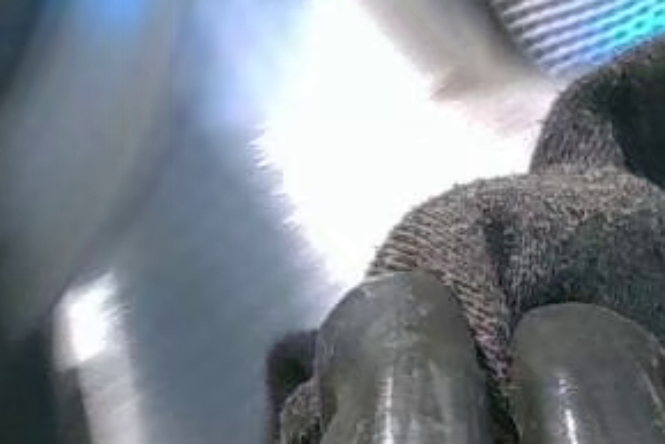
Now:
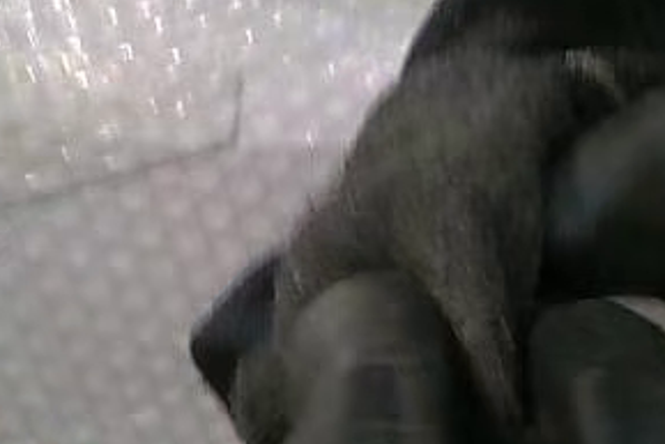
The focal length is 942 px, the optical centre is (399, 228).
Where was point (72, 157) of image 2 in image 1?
out of view
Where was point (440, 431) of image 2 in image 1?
on the gripper
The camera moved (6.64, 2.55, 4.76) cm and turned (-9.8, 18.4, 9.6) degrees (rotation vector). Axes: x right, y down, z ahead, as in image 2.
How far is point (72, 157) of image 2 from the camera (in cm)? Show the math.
In image 1: out of view, so can't triangulate
Depth ≈ 22.2 cm
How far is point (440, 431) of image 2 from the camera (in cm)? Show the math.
In image 1: it moves with the camera, so can't triangulate
Depth ≈ 7.1 cm
